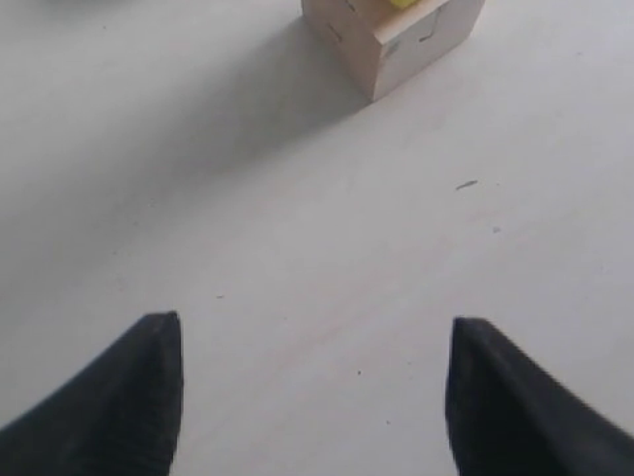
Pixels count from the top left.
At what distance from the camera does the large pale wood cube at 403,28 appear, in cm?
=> 33.2 centimeters
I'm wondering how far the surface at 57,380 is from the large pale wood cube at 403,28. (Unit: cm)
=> 27.8 centimeters
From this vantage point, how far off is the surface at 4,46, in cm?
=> 42.6 centimeters
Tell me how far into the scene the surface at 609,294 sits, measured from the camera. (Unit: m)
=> 0.386 meters
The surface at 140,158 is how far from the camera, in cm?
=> 40.9 centimeters
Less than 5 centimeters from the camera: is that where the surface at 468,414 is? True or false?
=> false
